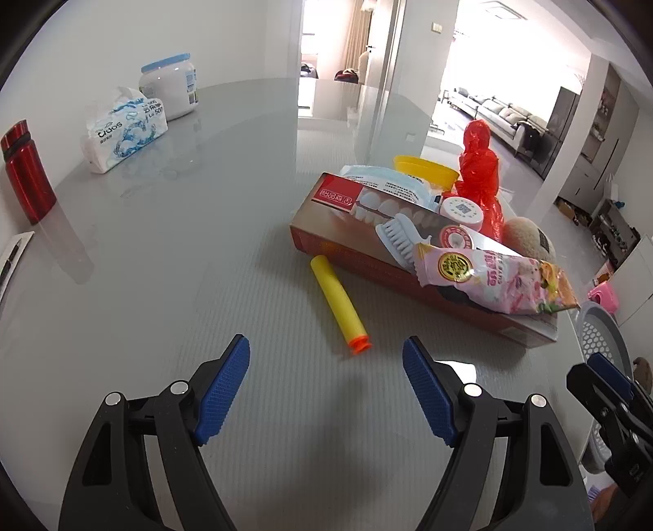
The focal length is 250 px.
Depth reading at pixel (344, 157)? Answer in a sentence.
From where the picture was taken, pixel (344, 157) is about 298 millimeters away.
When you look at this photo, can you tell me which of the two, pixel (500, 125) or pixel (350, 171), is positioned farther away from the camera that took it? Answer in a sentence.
Of pixel (500, 125) and pixel (350, 171), the camera is farther from pixel (500, 125).
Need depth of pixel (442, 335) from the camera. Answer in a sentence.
Measured from the camera, pixel (442, 335) is 155 millimeters away.
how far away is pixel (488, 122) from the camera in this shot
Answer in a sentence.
Relative to the camera, pixel (488, 122) sits at a depth of 3421 millimeters.
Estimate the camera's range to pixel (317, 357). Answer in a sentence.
Looking through the camera, pixel (317, 357) is about 140 millimeters away.
